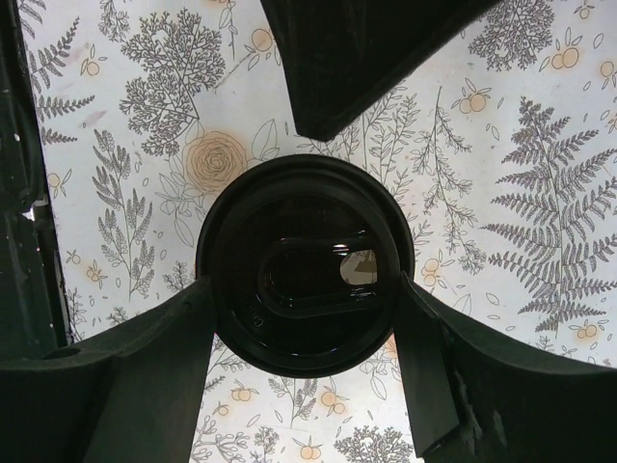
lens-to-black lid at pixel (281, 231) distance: 137 millimeters
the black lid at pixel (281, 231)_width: 77 millimeters
